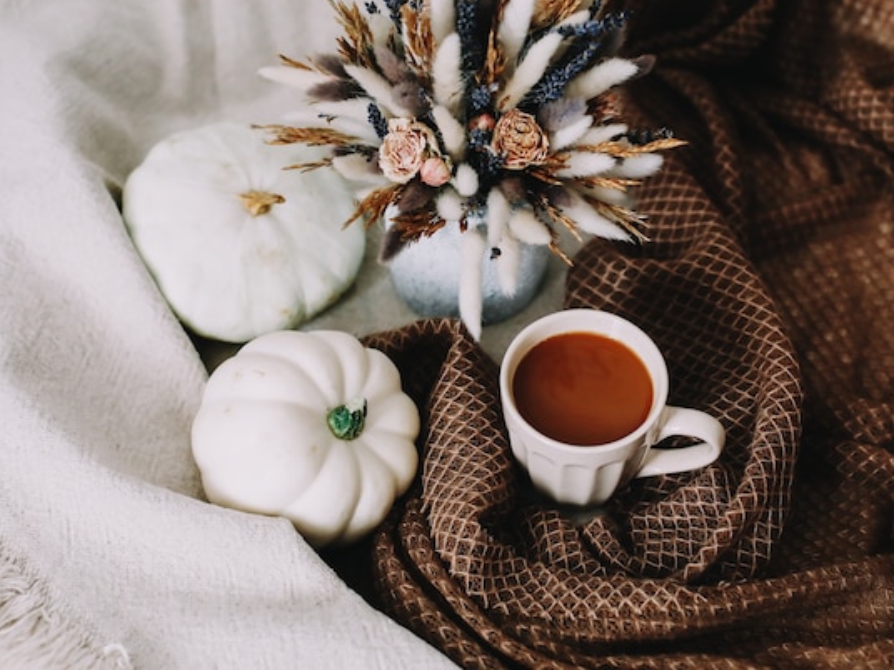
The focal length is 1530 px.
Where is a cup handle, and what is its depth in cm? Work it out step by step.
Location: (689, 452)
Endpoints: (639, 475), (718, 420)
Size in pixels = √((718 − 639)² + (475 − 420)²) = 96 px
True size ≈ 4.8 cm
Distance = focal length × true size ÷ size in pixels = 1530 × 4.8 ÷ 96 = 76.5 cm
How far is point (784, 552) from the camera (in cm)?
80.4
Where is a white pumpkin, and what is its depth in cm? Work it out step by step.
Location: (241, 230)
Endpoints: (130, 174), (349, 285)
Size in pixels = √((349 − 130)² + (285 − 174)²) = 246 px
True size ≈ 13.6 cm
Distance = focal length × true size ÷ size in pixels = 1530 × 13.6 ÷ 246 = 84.6 cm
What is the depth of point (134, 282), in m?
0.823
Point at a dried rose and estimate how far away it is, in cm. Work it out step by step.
Location: (404, 149)
Endpoints: (392, 180), (412, 119)
Size in pixels = √((412 − 392)² + (180 − 119)²) = 64 px
True size ≈ 3.1 cm
Distance = focal length × true size ÷ size in pixels = 1530 × 3.1 ÷ 64 = 74.1 cm
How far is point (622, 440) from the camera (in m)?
0.735
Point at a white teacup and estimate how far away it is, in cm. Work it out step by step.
Location: (617, 452)
Endpoints: (501, 367), (701, 467)
Size in pixels = √((701 − 501)² + (467 − 367)²) = 224 px
True size ≈ 11.2 cm
Distance = focal length × true size ÷ size in pixels = 1530 × 11.2 ÷ 224 = 76.5 cm
